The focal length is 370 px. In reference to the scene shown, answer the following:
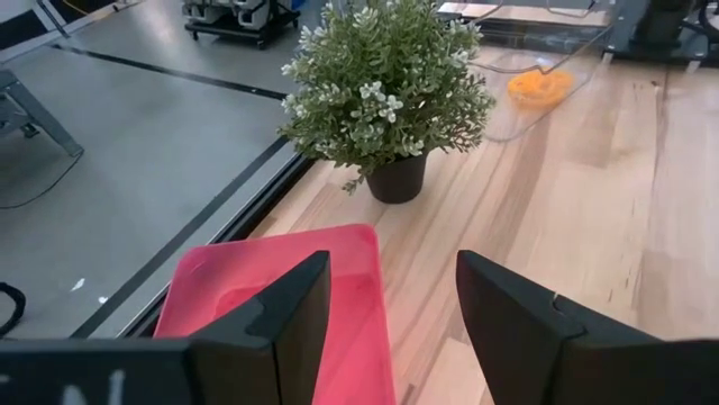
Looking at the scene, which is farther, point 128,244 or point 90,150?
point 90,150

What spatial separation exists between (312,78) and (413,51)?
0.090 m

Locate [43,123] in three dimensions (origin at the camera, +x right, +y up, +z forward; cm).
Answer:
(-187.9, 48.5, 211.7)

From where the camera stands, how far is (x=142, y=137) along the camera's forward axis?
2.285m

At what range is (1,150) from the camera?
2388 mm

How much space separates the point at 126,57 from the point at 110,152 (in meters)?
1.488

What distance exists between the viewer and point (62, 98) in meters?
2.832

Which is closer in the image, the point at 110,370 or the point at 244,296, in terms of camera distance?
the point at 110,370

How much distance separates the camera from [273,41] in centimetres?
295.5

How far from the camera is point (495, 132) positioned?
0.509 m

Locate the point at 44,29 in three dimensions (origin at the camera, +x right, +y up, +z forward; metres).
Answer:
(-3.209, 1.772, 3.636)

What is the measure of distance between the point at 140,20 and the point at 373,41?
4.616 metres

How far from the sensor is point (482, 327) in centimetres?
8.7

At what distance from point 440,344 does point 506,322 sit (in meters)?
0.268

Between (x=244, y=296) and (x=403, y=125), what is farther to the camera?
(x=244, y=296)

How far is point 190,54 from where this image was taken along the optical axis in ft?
9.965

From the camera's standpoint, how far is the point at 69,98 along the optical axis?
2816mm

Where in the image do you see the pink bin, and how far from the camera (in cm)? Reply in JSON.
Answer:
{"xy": [351, 309], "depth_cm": 36.1}
